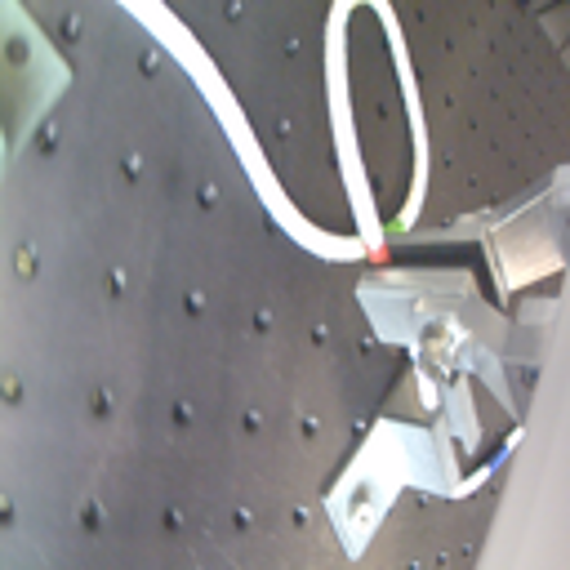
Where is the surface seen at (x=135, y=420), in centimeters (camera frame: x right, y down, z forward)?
(-4.2, 2.8, 13.0)

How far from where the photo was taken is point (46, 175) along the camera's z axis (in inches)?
4.56

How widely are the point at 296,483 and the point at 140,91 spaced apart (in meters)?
0.111

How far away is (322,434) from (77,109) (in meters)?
0.117

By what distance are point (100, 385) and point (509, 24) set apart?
0.302 metres

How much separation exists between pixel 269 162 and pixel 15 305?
0.089 m

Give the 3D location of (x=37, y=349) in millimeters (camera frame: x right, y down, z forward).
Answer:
(-64, 12, 114)

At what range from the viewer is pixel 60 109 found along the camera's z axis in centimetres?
11.8

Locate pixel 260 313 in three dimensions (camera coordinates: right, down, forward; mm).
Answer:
(-7, 6, 156)

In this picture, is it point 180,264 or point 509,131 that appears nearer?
point 180,264

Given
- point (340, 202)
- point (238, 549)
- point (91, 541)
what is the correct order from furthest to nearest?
point (340, 202) > point (238, 549) > point (91, 541)

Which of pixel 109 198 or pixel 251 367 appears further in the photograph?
pixel 251 367

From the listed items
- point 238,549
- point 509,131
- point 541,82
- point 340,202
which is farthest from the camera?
point 541,82

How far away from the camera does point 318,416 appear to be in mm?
170

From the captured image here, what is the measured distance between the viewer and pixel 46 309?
11.6 cm

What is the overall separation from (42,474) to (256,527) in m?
0.072

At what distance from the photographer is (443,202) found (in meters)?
0.221

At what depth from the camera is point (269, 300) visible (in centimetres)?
15.8

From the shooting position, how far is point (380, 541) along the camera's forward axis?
19.0 cm

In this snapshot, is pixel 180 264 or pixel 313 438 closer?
pixel 180 264

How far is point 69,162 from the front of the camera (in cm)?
12.0

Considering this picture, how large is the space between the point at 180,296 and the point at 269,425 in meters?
0.046

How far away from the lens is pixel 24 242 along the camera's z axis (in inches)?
4.42
